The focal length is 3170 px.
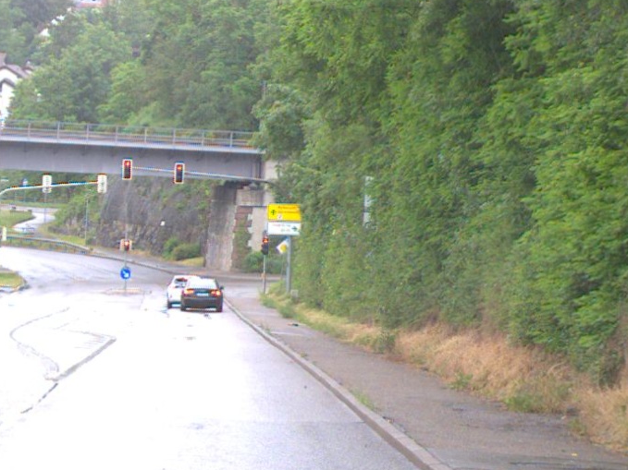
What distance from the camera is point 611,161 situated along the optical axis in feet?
126

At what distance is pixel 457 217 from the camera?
2509 inches

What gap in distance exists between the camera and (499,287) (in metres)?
52.2

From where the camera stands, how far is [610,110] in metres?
38.2

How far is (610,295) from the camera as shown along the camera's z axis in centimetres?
3978

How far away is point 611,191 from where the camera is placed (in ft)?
130

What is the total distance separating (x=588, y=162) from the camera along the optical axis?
4120 cm

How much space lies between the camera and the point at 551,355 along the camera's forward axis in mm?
44174

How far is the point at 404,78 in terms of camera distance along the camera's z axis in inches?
2979

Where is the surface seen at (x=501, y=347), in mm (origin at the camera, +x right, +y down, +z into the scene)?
(2998, 1789, 50582)
